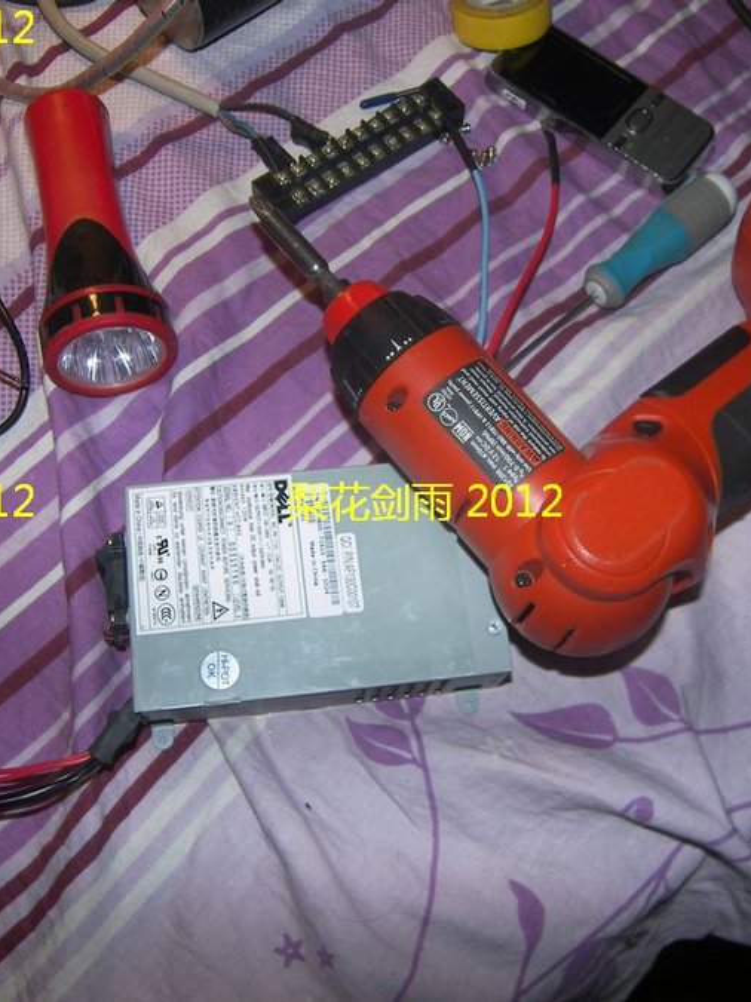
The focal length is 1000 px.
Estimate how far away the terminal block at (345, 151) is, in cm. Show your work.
Opposite edges: (268, 203), (457, 96)
True size across the line of sight ≈ 10.2 cm
Size in pixels = √((457 - 268)² + (203 - 96)²) = 217 px
Distance = focal length · true size / size in pixels = 1000 · 10.2 / 217 = 47.0 cm
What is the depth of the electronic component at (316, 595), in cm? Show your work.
Opposite edges: (127, 609), (487, 577)
True size across the line of sight ≈ 14.8 cm
Size in pixels = √((487 - 127)² + (609 - 577)²) = 361 px
Distance = focal length · true size / size in pixels = 1000 · 14.8 / 361 = 41.0 cm
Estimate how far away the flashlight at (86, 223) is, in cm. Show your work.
Opposite edges: (34, 100), (123, 394)
True size across the line of sight ≈ 13.2 cm
Size in pixels = √((123 - 34)² + (394 - 100)²) = 307 px
Distance = focal length · true size / size in pixels = 1000 · 13.2 / 307 = 43.0 cm
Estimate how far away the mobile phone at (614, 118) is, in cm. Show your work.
Opposite edges: (501, 53), (694, 169)
True size across the line of sight ≈ 11.1 cm
Size in pixels = √((694 - 501)² + (169 - 53)²) = 225 px
Distance = focal length · true size / size in pixels = 1000 · 11.1 / 225 = 49.3 cm
